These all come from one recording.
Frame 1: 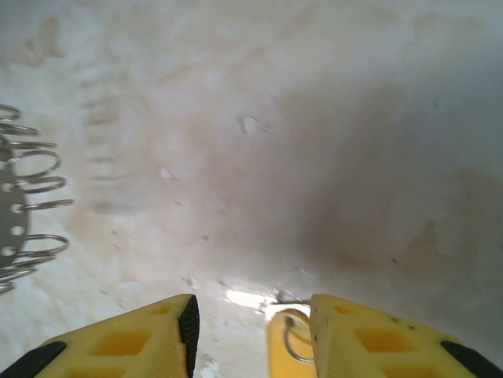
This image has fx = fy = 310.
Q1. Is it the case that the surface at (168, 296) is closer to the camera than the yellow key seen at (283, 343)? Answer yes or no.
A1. No.

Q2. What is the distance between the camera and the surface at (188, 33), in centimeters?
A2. 13.9 cm.

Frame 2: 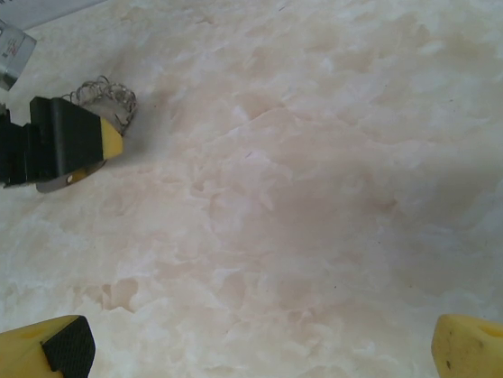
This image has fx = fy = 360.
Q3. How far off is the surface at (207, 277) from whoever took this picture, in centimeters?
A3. 26.1 cm.

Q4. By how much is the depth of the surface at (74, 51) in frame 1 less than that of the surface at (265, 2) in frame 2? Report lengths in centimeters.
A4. 20.0 cm.

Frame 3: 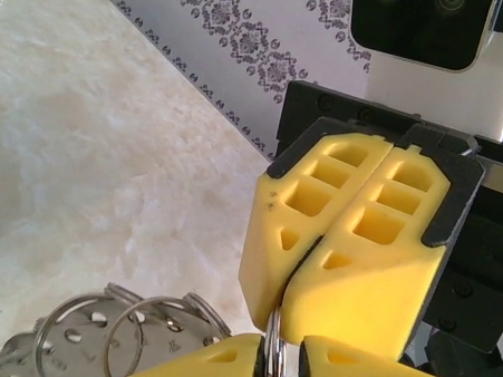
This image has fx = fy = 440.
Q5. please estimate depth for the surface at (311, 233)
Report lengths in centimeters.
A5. 10.2 cm.

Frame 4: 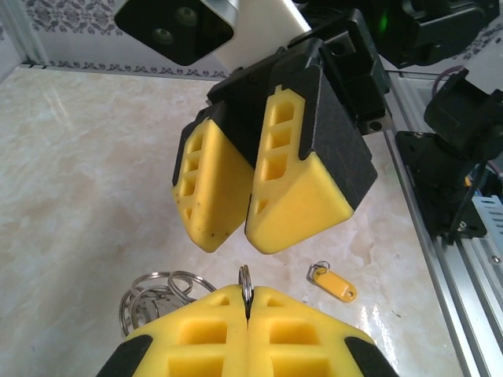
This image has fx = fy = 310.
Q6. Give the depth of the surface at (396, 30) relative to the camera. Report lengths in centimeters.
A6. 20.1 cm.

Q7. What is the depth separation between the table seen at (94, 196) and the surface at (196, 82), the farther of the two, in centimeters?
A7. 19.3 cm.

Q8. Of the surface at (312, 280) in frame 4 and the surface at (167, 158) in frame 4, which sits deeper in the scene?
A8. The surface at (167, 158) in frame 4.

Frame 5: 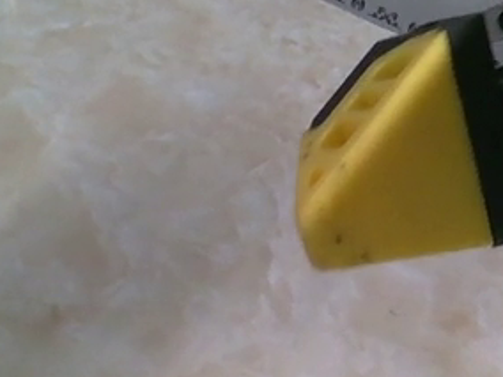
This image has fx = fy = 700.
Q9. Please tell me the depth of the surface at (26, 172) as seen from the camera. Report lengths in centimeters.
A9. 39.4 cm.

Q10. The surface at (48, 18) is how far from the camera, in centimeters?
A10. 50.0 cm.

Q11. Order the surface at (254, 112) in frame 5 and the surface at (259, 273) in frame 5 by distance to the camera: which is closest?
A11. The surface at (259, 273) in frame 5.

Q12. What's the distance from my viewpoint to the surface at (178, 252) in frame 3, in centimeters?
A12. 40.8 cm.

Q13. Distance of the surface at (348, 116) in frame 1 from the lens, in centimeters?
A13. 10.8 cm.

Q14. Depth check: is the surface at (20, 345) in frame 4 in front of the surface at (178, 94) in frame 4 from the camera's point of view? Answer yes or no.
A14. Yes.

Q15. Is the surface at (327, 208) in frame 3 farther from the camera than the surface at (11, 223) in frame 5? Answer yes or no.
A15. No.

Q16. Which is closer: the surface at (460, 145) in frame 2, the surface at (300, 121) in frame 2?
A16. The surface at (460, 145) in frame 2.

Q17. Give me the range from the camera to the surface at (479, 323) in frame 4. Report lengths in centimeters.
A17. 31.5 cm.

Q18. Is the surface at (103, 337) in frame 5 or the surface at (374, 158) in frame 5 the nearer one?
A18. The surface at (374, 158) in frame 5.

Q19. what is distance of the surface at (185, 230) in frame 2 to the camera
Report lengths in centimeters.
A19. 29.0 cm.

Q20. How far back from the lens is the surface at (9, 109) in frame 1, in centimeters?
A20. 21.3 cm.

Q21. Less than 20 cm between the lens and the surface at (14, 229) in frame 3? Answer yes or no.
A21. No.

